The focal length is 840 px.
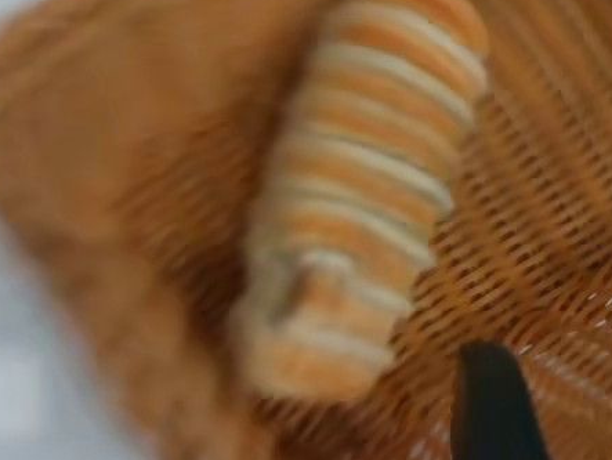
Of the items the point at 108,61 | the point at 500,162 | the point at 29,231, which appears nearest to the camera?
the point at 29,231

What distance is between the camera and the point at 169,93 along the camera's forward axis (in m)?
0.28

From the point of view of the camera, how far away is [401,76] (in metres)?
0.27

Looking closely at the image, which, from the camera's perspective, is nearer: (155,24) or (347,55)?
(155,24)

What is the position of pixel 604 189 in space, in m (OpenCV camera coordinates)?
(0.122, -0.016, 0.343)

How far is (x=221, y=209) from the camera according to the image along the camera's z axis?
0.31 m

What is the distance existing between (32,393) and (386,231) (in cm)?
13.4

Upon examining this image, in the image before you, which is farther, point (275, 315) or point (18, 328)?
point (18, 328)

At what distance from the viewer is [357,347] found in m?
0.26

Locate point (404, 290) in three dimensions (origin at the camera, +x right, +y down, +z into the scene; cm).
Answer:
(3.2, 2.0, 27.1)

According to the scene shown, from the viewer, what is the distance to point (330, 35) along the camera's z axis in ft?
0.92

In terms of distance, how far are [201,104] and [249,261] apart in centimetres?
6.7

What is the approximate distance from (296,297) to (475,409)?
15.3 centimetres

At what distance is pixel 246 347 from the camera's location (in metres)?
0.26

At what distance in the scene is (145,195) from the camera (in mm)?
306

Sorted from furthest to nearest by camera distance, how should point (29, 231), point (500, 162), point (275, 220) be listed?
point (500, 162)
point (275, 220)
point (29, 231)

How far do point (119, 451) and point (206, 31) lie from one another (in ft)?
0.48

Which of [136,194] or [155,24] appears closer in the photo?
[155,24]

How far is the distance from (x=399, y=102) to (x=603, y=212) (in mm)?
122

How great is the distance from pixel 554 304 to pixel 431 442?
0.07 metres

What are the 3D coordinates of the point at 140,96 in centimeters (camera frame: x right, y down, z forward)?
(-5.3, -4.3, 27.0)

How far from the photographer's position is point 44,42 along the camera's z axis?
0.721 ft

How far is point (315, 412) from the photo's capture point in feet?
1.01
